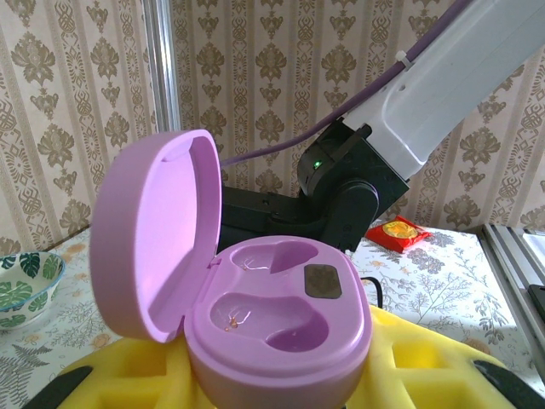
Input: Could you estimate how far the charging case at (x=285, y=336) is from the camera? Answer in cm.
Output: 6.9 cm
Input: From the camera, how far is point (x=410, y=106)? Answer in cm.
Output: 22.7 cm
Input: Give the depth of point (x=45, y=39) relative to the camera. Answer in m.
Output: 0.516 m
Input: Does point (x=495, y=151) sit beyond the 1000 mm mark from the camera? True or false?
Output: false
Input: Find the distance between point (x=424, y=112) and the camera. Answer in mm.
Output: 230 mm
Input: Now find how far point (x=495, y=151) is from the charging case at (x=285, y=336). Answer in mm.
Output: 698 mm
